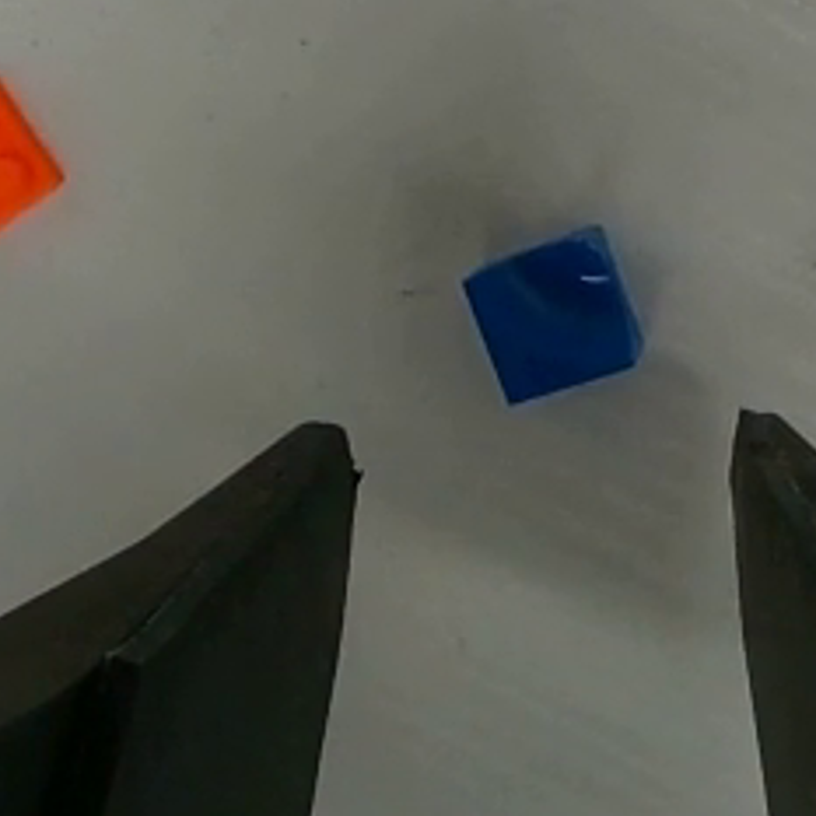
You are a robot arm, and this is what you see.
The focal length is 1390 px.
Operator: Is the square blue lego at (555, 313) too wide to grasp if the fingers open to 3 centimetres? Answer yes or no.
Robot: No
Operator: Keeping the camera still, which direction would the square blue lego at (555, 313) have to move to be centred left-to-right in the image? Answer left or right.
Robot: left
